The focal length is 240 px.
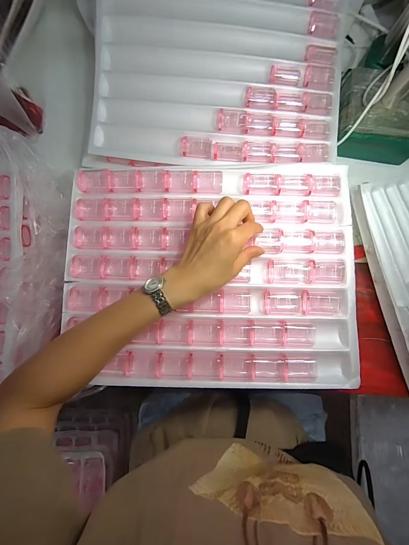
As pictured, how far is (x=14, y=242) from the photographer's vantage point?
12.83 inches

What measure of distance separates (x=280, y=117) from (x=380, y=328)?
367mm

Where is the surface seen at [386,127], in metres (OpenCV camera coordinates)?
(0.279, -0.222, 0.373)

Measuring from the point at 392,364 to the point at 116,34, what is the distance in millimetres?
683

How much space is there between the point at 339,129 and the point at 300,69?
0.117m

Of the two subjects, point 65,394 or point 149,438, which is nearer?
point 65,394

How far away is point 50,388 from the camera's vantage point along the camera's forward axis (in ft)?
0.782

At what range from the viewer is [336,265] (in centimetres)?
31.9

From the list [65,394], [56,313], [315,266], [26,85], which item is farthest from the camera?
[26,85]

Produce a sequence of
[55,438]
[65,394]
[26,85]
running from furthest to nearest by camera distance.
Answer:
[55,438] > [26,85] > [65,394]

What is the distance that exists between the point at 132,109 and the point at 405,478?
3.441ft

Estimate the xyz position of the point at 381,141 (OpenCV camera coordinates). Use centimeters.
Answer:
(27.7, -20.4, 38.0)

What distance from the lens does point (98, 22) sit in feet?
1.263

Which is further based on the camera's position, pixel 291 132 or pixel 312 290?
pixel 291 132

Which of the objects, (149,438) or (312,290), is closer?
(312,290)

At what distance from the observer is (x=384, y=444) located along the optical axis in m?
0.626

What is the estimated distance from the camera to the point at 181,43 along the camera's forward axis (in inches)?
17.01

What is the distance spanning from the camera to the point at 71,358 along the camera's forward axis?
0.247 meters

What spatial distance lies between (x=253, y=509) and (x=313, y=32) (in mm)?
646

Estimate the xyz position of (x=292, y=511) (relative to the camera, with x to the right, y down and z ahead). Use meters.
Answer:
(0.079, 0.214, 0.218)

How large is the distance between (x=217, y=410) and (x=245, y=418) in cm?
4.3

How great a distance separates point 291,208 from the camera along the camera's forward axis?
333 mm

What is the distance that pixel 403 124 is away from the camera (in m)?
0.371
